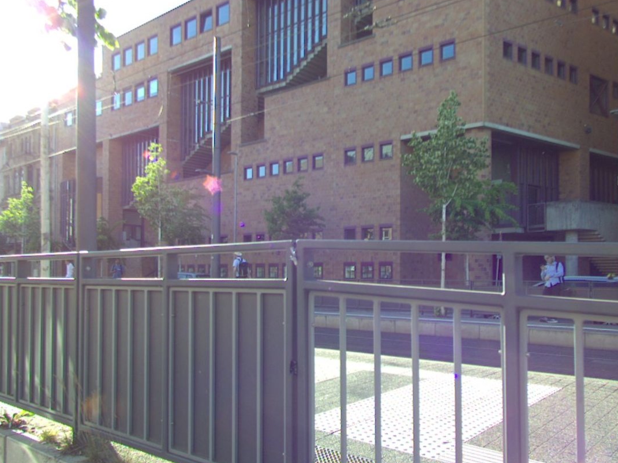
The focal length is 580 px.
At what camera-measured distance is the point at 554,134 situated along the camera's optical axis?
3151cm

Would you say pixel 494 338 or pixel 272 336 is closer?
pixel 494 338

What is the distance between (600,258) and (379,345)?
26.1 m

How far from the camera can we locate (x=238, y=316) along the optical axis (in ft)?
53.4

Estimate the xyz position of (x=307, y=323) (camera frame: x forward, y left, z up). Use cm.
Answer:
(1463, 5, -230)

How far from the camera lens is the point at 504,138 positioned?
30133mm

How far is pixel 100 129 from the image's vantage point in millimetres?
3290

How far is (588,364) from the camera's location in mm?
8660

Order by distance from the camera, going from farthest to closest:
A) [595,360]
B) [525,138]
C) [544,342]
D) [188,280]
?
[525,138]
[544,342]
[595,360]
[188,280]

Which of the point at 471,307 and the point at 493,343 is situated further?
the point at 471,307

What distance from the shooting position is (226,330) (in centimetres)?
1403

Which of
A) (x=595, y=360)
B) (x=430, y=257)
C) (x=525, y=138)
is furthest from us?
(x=430, y=257)

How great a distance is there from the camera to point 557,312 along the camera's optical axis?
43.8ft

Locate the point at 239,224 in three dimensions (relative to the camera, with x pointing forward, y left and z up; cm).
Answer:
(3863, 470, 43)

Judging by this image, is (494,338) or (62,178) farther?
(62,178)

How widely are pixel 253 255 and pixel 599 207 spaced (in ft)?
66.6

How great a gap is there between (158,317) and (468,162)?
10.7 metres

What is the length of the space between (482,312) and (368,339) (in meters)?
4.14

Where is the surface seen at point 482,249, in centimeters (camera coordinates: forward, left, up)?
(2441, -728, -77)

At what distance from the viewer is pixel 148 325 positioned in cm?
1571

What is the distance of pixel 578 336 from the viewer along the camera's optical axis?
34.5 feet

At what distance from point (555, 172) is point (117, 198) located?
116 ft

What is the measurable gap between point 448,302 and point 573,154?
22710mm
